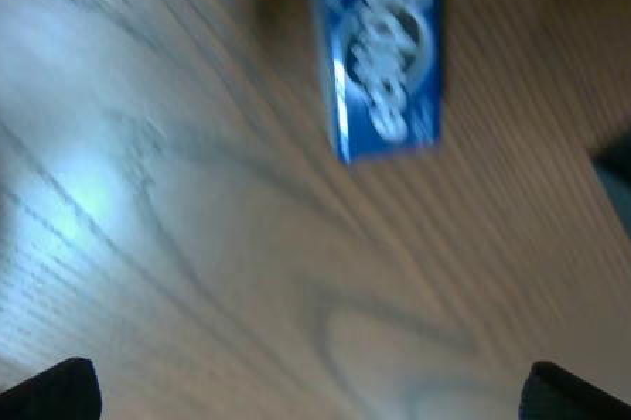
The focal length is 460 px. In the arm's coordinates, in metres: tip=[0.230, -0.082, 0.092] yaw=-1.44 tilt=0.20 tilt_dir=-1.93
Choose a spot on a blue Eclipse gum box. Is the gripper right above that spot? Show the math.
Blue Eclipse gum box: at (377, 4)
Spot straight below the gripper: (258, 171)
Error right in the image ~ 0.036 m
Error up in the image ~ 0.063 m
Image right, in the arm's axes = (cos(yaw), sin(yaw)) = (cos(-1.44), sin(-1.44)) = (0.130, -0.991)
Image up, in the arm's axes = (-sin(yaw), cos(yaw)) = (0.991, 0.130)
Move = error right * image right + error up * image up = 0.036 * (0.130, -0.991) + 0.063 * (0.991, 0.130) = (0.067, -0.027) m
New position = tip + move = (0.230, -0.082) + (0.067, -0.027) = (0.297, -0.109) m
Distance to move = sqrt(0.067**2 + (-0.027)**2) = 0.072 m
Lined up (within 0.02 m)? 0.072 >= 0.02, so no
